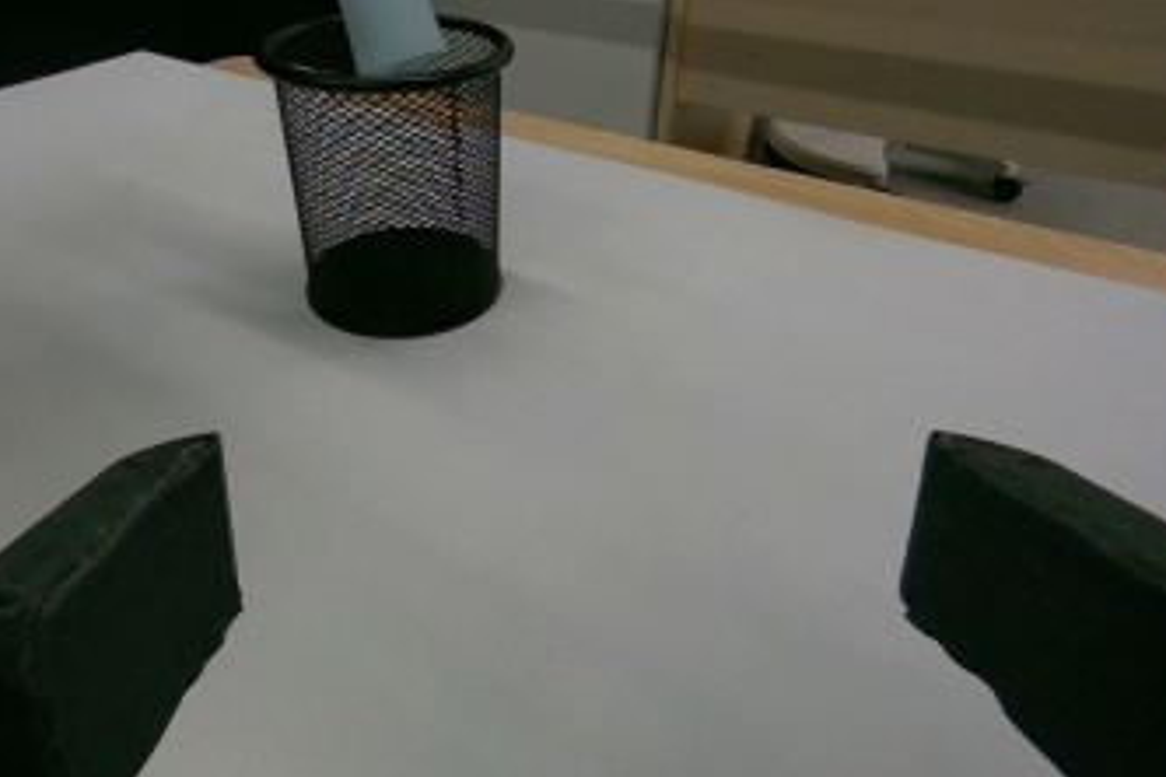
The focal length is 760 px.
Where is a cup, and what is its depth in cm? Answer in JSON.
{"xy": [397, 169], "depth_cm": 25.7}
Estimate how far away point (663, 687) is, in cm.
18.2
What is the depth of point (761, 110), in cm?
139.7
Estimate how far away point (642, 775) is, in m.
0.166
